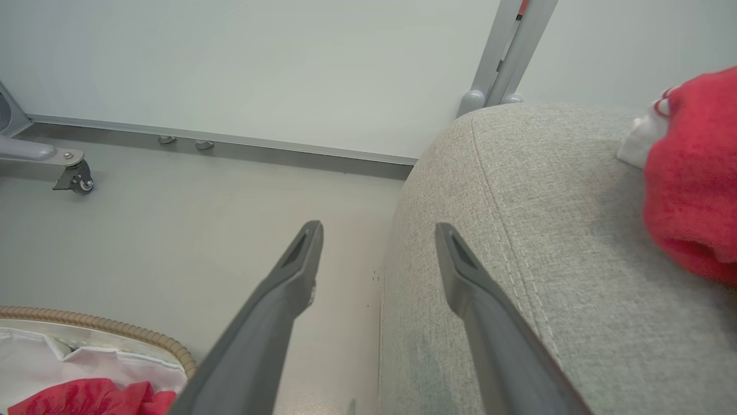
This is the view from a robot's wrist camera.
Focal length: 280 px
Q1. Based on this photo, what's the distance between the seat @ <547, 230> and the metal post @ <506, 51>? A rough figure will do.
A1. 42 cm

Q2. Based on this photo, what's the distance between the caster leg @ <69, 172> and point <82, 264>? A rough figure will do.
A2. 20 cm

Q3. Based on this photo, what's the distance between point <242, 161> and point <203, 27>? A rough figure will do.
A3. 28 cm

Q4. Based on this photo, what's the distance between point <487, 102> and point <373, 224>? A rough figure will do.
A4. 30 cm

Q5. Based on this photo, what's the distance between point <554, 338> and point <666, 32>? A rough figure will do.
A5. 56 cm

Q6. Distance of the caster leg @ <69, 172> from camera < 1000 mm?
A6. yes

